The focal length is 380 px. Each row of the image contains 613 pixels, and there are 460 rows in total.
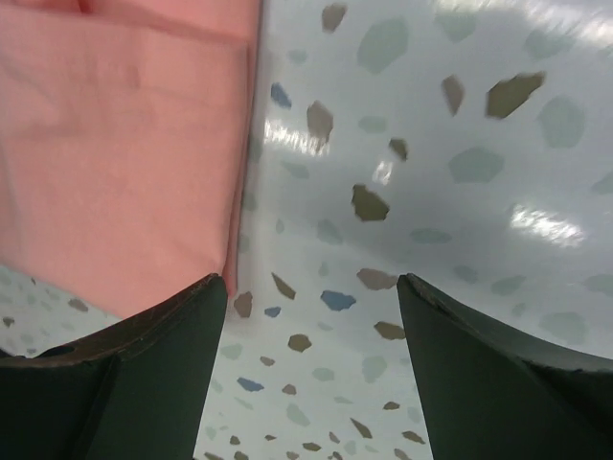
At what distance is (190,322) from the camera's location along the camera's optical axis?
10.6cm

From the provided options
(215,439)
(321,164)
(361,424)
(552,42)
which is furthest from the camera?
(215,439)

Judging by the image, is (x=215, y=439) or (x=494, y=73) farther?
(x=215, y=439)

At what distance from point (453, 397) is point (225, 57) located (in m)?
0.150

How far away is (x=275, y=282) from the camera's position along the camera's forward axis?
20.7 centimetres

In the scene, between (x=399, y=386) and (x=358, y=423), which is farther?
(x=358, y=423)

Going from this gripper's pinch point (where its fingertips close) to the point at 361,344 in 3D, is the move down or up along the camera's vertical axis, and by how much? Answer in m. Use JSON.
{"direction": "down", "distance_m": 0.041}

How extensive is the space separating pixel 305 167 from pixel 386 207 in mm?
41

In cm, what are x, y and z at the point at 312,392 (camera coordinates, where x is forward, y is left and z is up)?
(23.4, 0.1, -9.7)

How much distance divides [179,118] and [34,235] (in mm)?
121

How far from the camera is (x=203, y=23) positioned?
0.156 m

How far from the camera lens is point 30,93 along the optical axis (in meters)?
0.179

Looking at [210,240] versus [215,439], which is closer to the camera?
[210,240]

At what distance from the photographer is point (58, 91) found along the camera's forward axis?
176 mm

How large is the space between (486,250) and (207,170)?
129 millimetres

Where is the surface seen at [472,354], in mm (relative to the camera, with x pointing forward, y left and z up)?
(80, -34, -25)

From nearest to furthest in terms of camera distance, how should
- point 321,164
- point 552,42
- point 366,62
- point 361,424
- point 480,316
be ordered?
1. point 480,316
2. point 552,42
3. point 366,62
4. point 321,164
5. point 361,424

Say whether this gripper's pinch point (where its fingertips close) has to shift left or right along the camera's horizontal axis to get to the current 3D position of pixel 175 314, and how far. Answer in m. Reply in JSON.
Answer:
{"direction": "left", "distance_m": 0.035}

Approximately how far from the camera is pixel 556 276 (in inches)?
6.04

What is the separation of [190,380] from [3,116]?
180 millimetres

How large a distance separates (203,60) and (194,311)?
111 mm

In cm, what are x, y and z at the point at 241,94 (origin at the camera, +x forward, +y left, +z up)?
(16.2, 3.1, 6.1)

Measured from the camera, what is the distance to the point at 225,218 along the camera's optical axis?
183 mm

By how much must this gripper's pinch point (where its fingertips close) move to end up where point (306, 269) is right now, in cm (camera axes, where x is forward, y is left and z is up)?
(4.7, 0.3, 0.0)

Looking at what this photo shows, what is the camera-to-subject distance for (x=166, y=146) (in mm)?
182

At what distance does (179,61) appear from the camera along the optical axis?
0.165m

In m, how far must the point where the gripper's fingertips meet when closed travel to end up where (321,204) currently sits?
0.043
